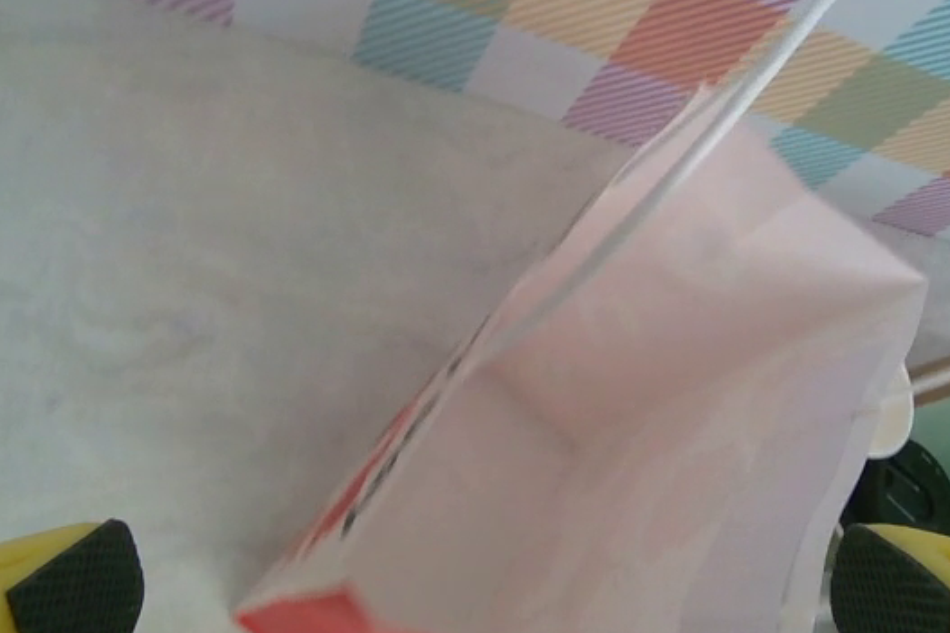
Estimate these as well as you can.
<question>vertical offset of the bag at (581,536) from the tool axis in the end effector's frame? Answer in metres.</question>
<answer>Down: 0.200 meters.</answer>
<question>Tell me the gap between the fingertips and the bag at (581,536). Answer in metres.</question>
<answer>0.291 meters.</answer>
